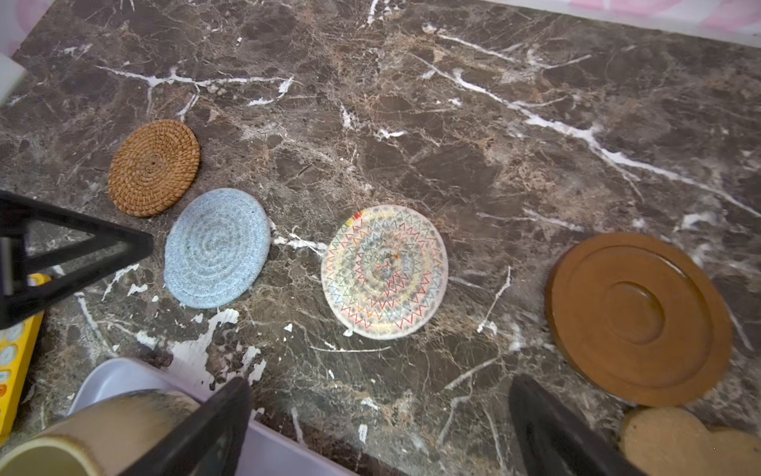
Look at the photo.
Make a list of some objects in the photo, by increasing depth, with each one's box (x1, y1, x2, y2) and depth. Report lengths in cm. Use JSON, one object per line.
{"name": "beige ceramic mug", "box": [0, 390, 199, 476], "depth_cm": 14.3}
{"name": "brown wooden coaster", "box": [546, 233, 732, 406], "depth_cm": 19.0}
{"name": "lavender plastic tray", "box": [68, 358, 354, 476], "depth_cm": 20.4}
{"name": "multicolored woven coaster", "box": [321, 205, 448, 340], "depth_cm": 22.1}
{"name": "light blue woven coaster", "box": [164, 188, 270, 309], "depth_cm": 25.0}
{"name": "cork coaster", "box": [108, 120, 200, 217], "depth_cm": 28.4}

